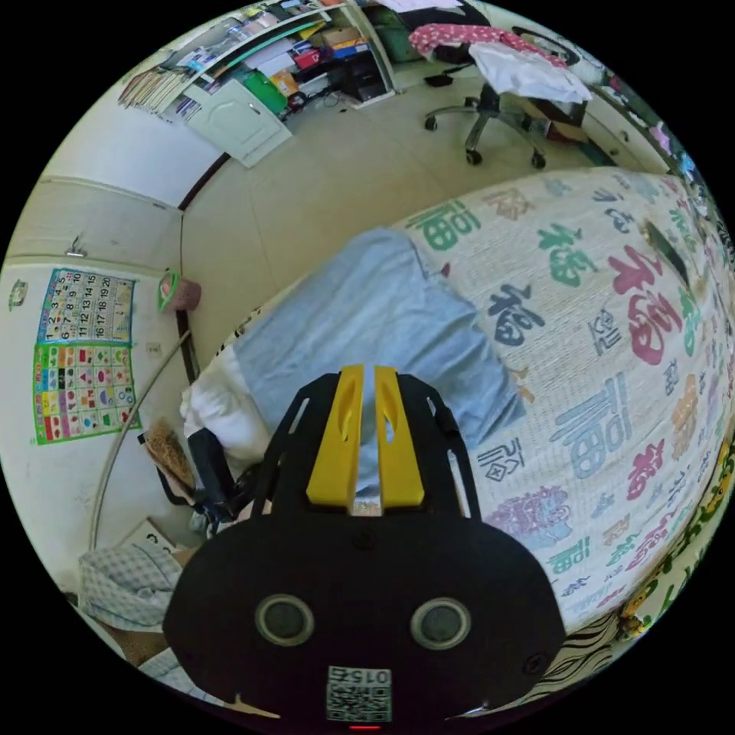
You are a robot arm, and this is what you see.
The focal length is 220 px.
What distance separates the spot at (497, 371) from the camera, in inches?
7.9 inches
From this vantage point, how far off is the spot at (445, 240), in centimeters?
21.4 centimeters
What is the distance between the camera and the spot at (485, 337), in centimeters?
20.4 centimeters
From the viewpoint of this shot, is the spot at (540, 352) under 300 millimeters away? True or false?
True
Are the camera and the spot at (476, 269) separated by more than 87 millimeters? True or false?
True
